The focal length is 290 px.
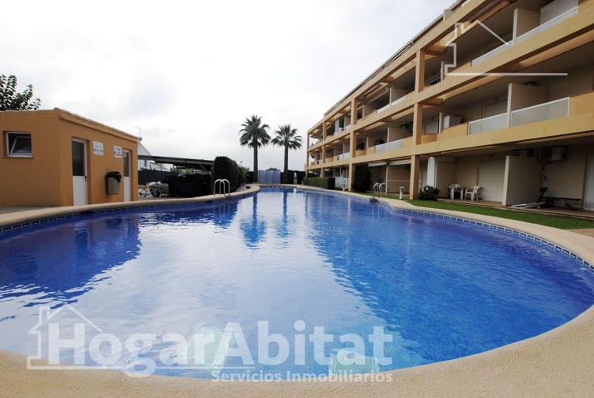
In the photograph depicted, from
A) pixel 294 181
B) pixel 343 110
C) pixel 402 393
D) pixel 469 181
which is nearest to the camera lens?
pixel 402 393

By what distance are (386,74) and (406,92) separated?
123 inches

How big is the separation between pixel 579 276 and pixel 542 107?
9.44 m

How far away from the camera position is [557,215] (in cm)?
1088

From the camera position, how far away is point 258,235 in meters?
8.41

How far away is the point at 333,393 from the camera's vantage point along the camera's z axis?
1.67 meters

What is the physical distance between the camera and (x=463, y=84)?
1454 centimetres

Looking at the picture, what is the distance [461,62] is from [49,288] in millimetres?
22114

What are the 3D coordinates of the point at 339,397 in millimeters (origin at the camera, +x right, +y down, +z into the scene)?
(241, 1119, 1626)

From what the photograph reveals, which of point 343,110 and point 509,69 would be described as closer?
point 509,69

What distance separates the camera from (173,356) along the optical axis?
278cm

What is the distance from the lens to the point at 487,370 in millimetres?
1901

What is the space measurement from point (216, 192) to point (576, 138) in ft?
63.8

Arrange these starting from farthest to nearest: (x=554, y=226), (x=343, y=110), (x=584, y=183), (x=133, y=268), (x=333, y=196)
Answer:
(x=343, y=110), (x=333, y=196), (x=584, y=183), (x=554, y=226), (x=133, y=268)

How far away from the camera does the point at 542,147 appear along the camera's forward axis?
1381 centimetres

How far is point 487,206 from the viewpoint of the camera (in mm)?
14109

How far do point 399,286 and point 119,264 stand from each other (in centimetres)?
506

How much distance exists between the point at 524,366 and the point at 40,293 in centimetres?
557

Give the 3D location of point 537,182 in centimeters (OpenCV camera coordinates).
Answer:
(1184, -84, 1424)

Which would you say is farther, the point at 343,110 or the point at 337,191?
the point at 343,110

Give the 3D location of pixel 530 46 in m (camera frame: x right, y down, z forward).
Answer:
(8.84, -5.79, 10.93)

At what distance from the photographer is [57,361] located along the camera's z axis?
2.63m

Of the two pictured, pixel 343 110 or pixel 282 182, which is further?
pixel 282 182
